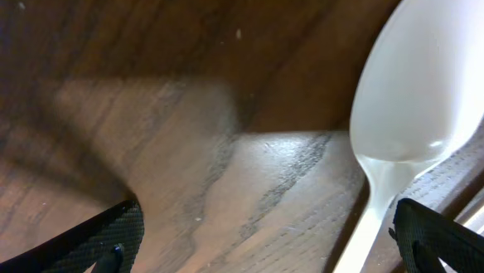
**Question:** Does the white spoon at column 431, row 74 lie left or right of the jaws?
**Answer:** right

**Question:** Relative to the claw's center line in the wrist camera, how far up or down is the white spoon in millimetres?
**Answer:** up by 54

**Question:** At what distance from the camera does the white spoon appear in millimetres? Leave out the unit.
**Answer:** 67

